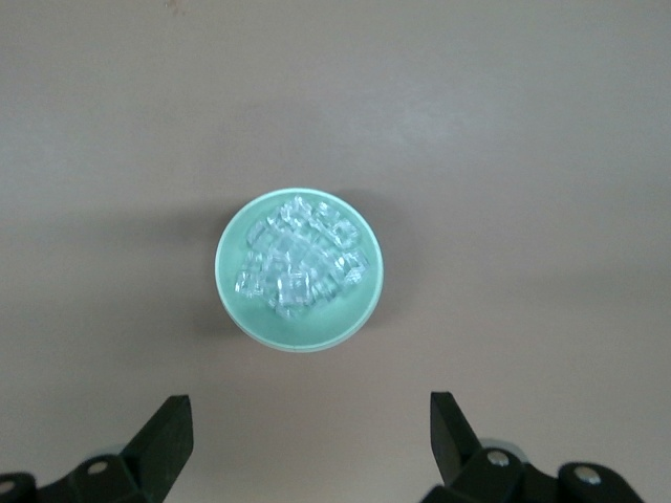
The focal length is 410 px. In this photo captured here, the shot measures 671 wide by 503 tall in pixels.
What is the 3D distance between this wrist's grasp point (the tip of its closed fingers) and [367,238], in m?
0.18

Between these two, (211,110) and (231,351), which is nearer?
(211,110)

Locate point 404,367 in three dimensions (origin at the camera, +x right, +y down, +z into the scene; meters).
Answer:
(0.064, 0.111, 0.395)

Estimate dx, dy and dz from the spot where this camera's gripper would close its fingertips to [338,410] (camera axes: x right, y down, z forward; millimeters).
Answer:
(11, 97, 240)

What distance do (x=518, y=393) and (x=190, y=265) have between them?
34.2 centimetres

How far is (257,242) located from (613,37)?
34.3cm

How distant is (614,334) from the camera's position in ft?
1.28

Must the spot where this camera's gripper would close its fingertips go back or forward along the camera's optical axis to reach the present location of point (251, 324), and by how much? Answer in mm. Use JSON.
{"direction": "forward", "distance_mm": 176}

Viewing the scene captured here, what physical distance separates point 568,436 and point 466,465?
394mm

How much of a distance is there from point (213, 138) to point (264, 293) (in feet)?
0.46

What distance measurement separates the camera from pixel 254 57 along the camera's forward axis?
1.105ft

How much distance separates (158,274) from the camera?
0.37 m

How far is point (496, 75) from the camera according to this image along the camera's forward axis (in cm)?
34.1

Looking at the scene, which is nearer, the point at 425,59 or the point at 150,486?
the point at 150,486

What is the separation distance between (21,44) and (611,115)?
19.76 inches

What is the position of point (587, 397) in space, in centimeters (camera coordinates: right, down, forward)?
(25.0, 14.5, 40.3)

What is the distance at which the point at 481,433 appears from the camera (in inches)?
16.15

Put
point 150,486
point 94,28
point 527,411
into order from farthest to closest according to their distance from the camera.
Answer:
point 527,411
point 94,28
point 150,486

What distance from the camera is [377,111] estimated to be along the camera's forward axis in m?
0.35

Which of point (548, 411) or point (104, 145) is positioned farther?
point (548, 411)

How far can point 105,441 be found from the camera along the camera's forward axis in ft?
1.34

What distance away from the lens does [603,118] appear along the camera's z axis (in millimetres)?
349

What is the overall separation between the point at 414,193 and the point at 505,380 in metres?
0.21

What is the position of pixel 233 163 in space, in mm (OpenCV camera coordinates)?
(-92, -78, 355)

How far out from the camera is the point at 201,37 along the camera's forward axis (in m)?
0.33

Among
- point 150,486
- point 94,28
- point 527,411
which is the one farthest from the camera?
point 527,411

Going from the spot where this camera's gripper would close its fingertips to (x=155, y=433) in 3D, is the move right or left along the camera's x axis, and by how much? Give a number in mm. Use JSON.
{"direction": "left", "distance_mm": 44}
